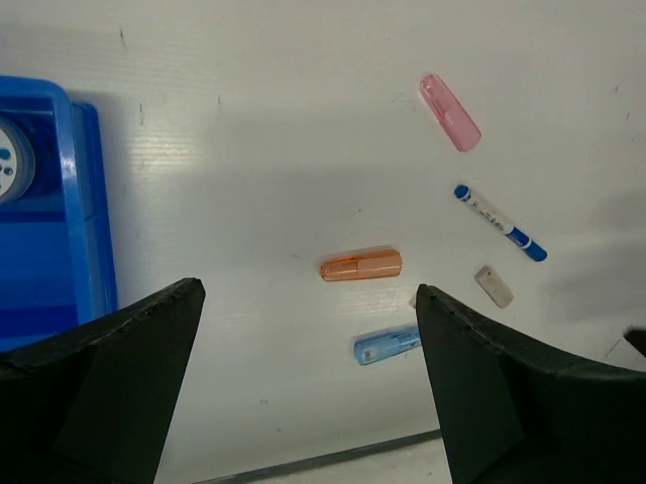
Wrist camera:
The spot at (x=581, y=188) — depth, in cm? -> 45.9
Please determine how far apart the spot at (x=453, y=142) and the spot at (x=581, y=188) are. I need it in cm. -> 18.3
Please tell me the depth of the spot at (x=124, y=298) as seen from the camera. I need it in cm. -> 35.4
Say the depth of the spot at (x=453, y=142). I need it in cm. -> 40.2
